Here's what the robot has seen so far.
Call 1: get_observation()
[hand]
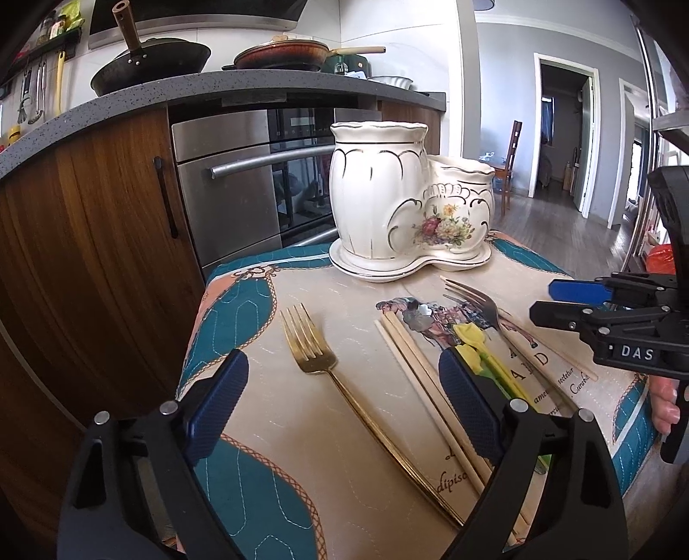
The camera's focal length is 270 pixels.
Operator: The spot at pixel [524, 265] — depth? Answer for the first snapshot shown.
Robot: 11.2 inches
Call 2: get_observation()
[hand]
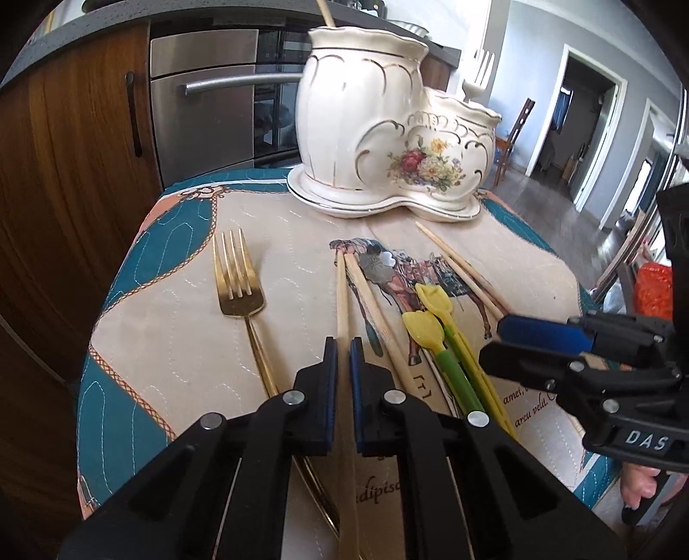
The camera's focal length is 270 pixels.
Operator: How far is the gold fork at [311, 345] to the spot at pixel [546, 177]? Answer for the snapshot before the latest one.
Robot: 192.0 inches
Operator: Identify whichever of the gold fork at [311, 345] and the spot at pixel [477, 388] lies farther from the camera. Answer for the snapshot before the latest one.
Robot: The gold fork at [311, 345]
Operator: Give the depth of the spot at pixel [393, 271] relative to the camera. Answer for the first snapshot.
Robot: 9.6 inches
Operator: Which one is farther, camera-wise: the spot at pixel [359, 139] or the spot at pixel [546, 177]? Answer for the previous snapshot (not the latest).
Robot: The spot at pixel [546, 177]
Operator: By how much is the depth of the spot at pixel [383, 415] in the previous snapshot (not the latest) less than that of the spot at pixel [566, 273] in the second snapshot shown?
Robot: 2.8 inches
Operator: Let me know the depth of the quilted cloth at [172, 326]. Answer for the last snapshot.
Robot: 5.0 inches
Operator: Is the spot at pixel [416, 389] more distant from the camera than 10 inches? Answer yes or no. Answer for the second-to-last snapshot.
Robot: No
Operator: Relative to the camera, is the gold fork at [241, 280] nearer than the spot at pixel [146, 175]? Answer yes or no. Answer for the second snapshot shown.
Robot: Yes
